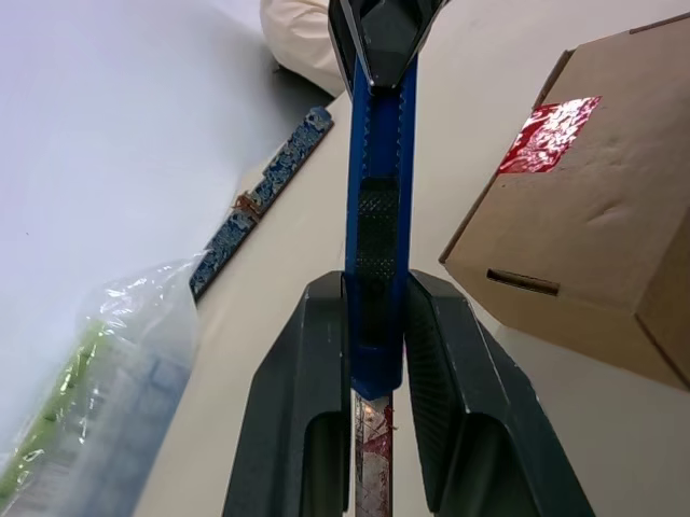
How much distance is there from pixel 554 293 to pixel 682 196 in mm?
43

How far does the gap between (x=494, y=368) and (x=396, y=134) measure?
0.176 feet

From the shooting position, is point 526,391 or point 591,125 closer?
point 526,391

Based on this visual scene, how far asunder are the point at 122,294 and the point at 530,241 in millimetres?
589

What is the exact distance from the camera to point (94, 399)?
45.7 cm

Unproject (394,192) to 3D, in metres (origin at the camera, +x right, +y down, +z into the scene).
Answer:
(0.011, -0.014, 0.092)

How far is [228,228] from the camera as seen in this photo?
0.628m

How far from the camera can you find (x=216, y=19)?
34.66 inches

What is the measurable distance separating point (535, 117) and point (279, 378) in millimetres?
183

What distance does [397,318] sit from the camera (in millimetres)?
91

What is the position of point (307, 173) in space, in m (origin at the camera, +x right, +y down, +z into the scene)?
(-0.053, -0.127, 0.630)

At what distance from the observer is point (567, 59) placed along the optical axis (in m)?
0.205

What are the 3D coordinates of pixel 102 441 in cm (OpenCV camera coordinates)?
(-25.7, 19.6, 44.7)

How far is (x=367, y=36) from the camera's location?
0.307ft

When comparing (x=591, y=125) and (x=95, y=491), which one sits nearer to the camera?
(x=591, y=125)

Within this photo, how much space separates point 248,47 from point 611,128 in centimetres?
93.2

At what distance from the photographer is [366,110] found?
0.306ft

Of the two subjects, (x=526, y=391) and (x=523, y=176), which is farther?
(x=523, y=176)

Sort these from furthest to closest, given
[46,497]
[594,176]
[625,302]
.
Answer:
[46,497] > [594,176] > [625,302]

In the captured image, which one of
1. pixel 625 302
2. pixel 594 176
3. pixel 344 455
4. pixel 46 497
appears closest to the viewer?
pixel 344 455

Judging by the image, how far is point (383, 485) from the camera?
9.5cm

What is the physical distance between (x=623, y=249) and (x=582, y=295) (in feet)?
0.059

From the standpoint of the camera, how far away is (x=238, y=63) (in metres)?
0.903
